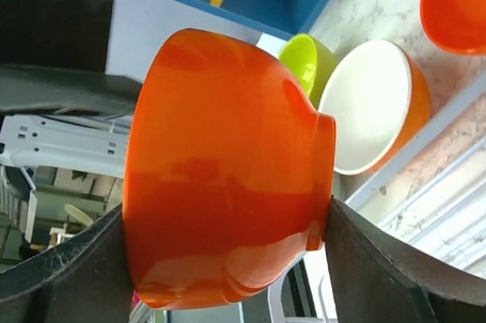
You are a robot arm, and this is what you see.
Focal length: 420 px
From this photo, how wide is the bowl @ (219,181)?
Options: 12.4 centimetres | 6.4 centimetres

6.4 centimetres

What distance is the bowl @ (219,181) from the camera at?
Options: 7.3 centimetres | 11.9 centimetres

11.9 centimetres

